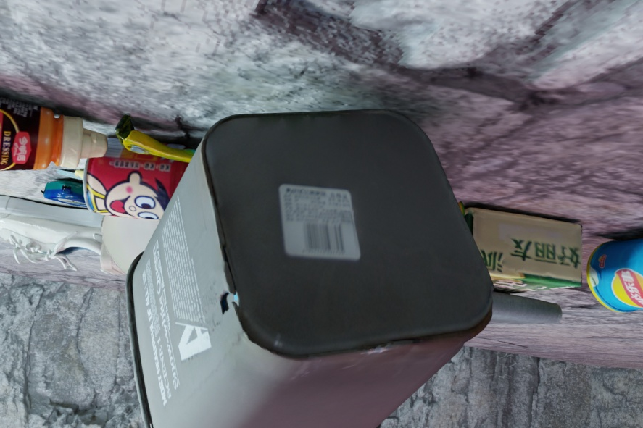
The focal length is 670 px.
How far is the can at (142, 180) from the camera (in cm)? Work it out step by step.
Edge pixels: (82, 176), (182, 176)
True size ≈ 8.4 cm
Size in the image = 182 - 82 = 100 px
Depth = focal length × true size / size in the image = 670 × 8.4 / 100 = 56.3 cm
